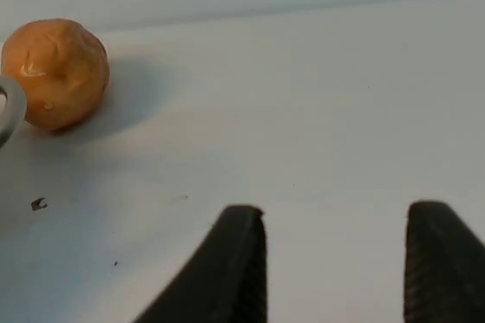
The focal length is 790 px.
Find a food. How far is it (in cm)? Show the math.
Pixel: (53, 54)
Edge pixels: (33, 22), (84, 119)
Size in the image = √((84 − 33)² + (119 − 22)²) = 110 px
Real size ≈ 6.9 cm
Distance from the camera = focal length × real size ÷ size in the image = 790 × 6.9 ÷ 110 = 49.6 cm
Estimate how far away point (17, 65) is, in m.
0.470
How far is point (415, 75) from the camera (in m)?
0.506
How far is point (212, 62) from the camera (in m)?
0.551
